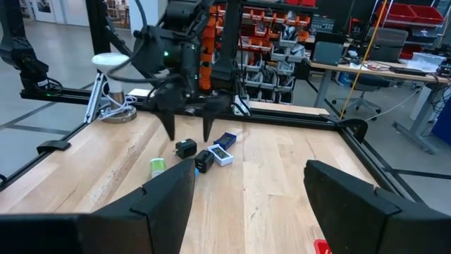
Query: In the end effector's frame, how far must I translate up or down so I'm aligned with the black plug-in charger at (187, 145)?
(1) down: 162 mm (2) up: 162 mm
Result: 1
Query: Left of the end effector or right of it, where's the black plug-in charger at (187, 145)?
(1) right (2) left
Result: 2
